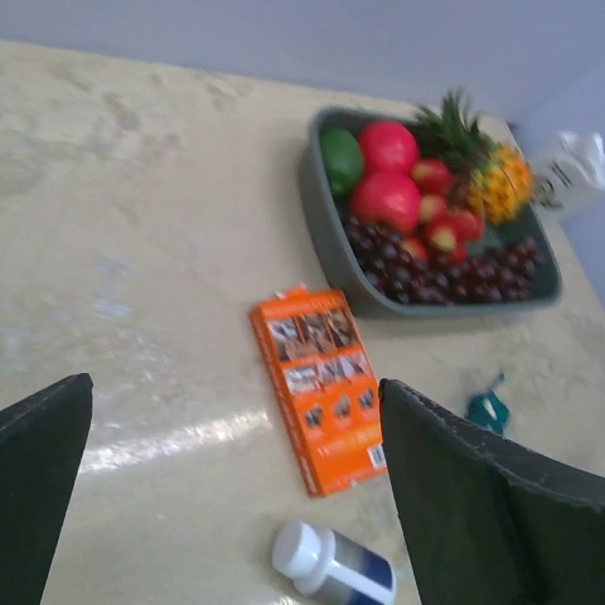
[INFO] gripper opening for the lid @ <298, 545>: 1.4 inches
